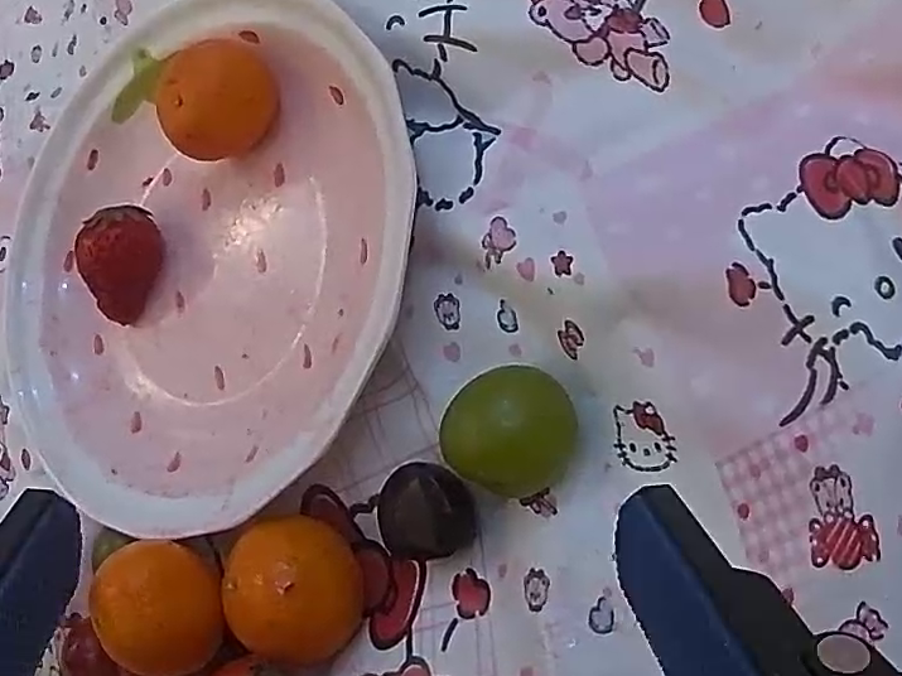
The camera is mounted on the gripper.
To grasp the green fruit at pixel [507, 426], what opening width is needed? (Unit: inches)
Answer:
The green fruit at pixel [507, 426]: about 1.2 inches.
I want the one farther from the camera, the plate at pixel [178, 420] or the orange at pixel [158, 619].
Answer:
Farther: the plate
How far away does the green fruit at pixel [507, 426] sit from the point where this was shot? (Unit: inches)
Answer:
Depth: 7.0 inches.
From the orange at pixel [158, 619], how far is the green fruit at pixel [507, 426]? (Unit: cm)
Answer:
11.4 centimeters or so.
